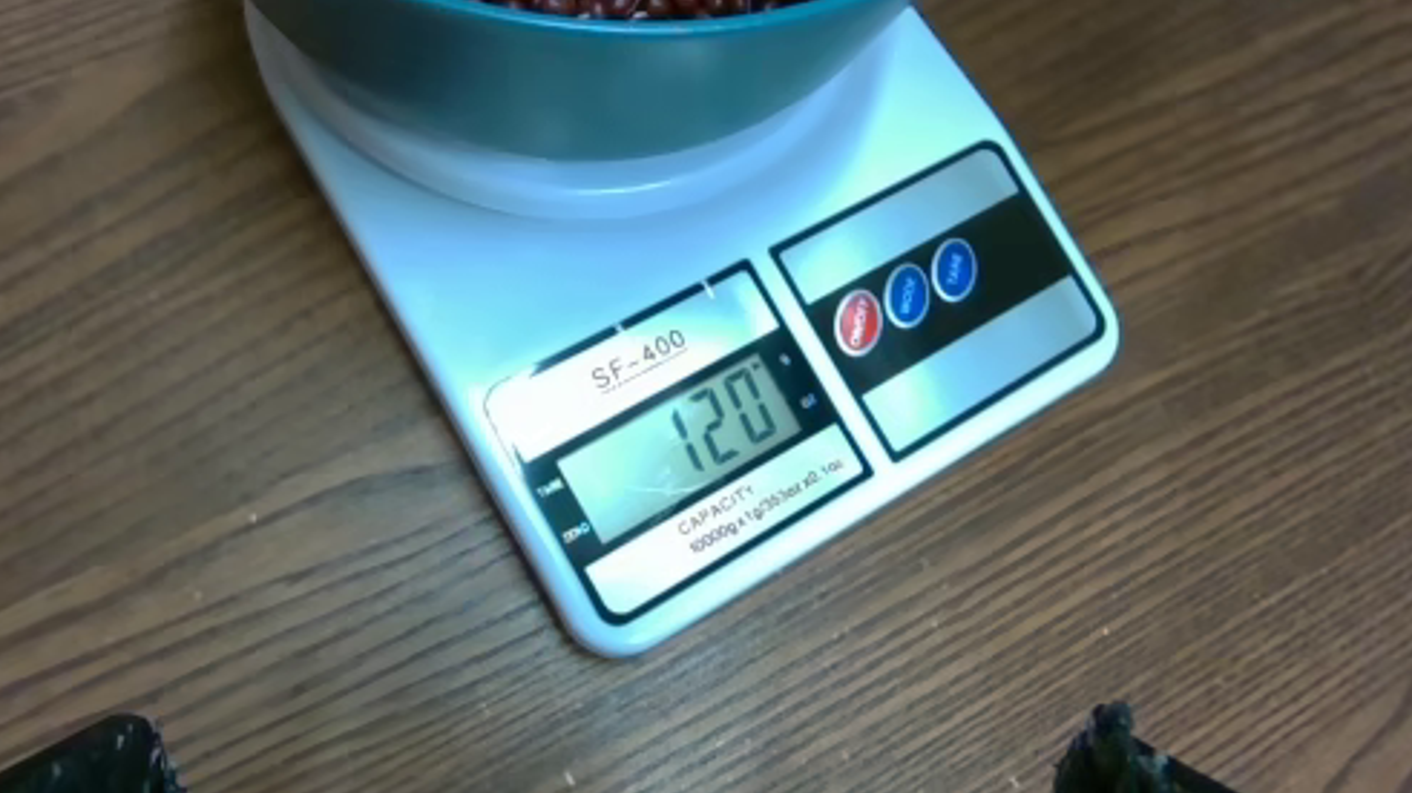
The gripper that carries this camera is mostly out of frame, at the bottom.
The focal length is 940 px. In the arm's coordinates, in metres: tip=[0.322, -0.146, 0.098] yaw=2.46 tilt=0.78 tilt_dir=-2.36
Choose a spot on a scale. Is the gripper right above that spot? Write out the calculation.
Scale: pixel (654, 441)
Where the gripper would land: (566, 760)
Offset right in the picture ≈ 0.015 m
Offset up in the picture ≈ 0.065 m
Picture right, in the arm's axes = (cos(yaw), sin(yaw)) = (cos(2.46), sin(2.46)) = (-0.777, 0.630)
Picture up, in the arm's axes = (-sin(yaw), cos(yaw)) = (-0.630, -0.777)
Move = offset right · picture right + offset up · picture up = 0.015 · (-0.777, 0.630) + 0.065 · (-0.630, -0.777) = (-0.053, -0.041) m
Target = tip + move = (0.322, -0.146) + (-0.053, -0.041) = (0.269, -0.187) m
Distance to move = √((-0.053)² + (-0.041)²) = 0.067 m
Lined up (within 0.02 m)? 0.067 ≥ 0.02, so no
